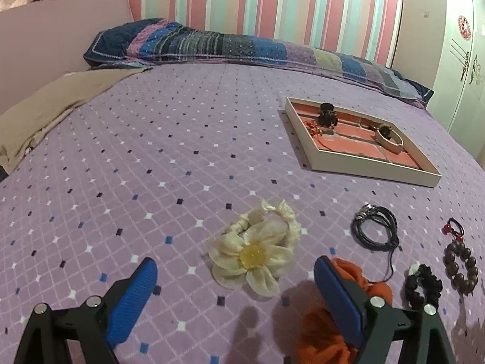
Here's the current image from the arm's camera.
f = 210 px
Centring the orange scrunchie near column 323, row 352 horizontally in the photo means moving it to the left.
Toward the cream flower scrunchie near column 254, row 251, the orange scrunchie near column 323, row 352 must move in the image in this vertical direction: up.
Distance to the camera of the cream flower scrunchie near column 254, row 251, compared with the orange scrunchie near column 323, row 352: farther.
